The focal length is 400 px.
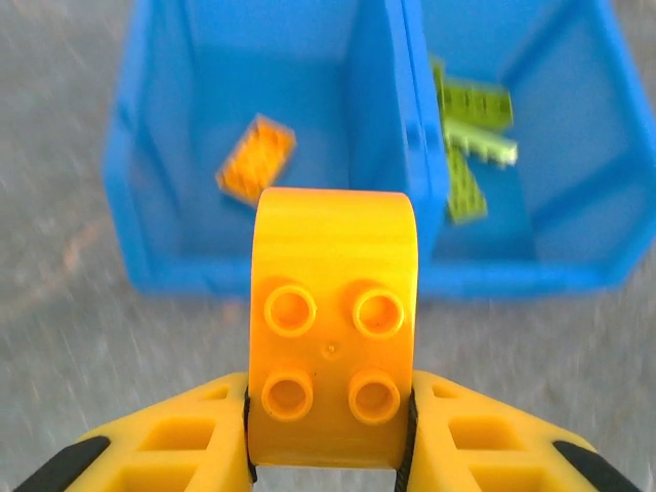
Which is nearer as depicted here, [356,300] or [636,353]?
[356,300]

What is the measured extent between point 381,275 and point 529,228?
0.295 metres

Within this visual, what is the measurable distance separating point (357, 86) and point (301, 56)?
3.15 inches

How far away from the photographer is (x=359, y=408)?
7.5 cm

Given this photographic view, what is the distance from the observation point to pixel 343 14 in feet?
1.038

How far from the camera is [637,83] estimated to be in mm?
250

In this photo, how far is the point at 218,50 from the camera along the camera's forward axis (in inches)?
13.50

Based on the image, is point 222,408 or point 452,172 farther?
point 452,172

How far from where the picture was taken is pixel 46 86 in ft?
1.018

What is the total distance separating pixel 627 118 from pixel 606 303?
0.501ft

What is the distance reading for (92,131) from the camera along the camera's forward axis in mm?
303

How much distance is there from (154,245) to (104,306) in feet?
0.246

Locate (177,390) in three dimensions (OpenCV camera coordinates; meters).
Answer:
(-0.091, 0.090, 0.252)

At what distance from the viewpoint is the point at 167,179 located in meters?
0.252

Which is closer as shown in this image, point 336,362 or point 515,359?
point 336,362

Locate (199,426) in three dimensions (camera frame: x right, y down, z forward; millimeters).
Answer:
(-22, 31, 70)

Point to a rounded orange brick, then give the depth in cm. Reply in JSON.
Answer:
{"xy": [333, 309], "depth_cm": 7.7}

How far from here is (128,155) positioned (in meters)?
0.183

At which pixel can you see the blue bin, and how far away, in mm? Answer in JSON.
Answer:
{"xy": [186, 269], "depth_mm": 221}
